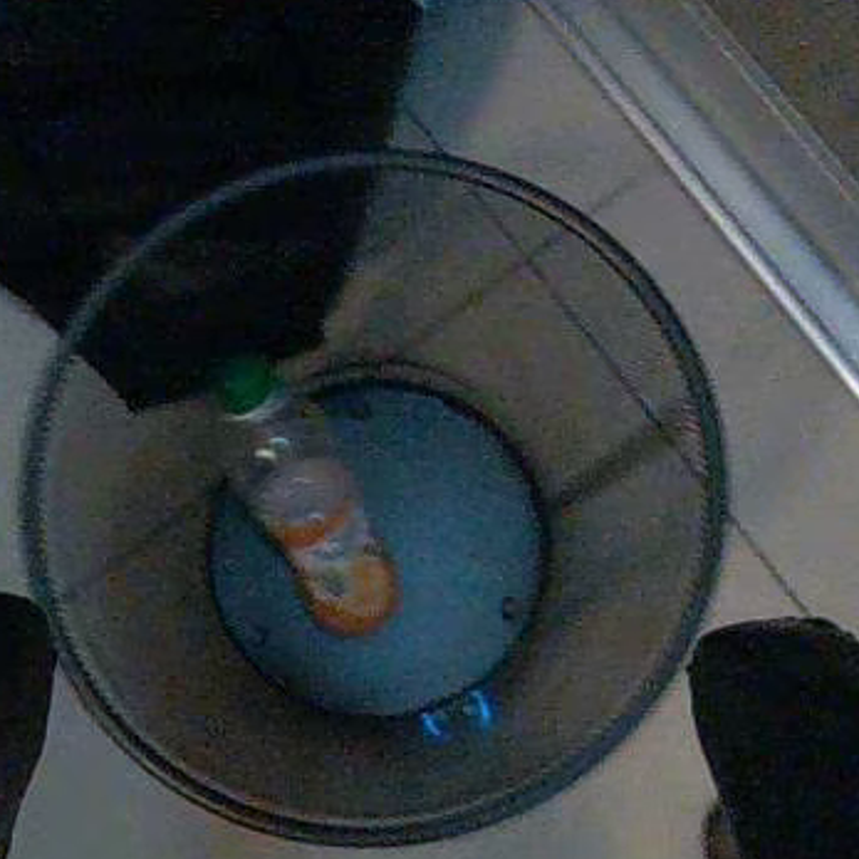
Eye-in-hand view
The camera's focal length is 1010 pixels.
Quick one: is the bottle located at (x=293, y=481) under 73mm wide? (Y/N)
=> Y.
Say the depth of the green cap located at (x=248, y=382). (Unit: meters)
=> 0.478m.
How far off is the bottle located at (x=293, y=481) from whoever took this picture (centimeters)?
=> 51.7cm.
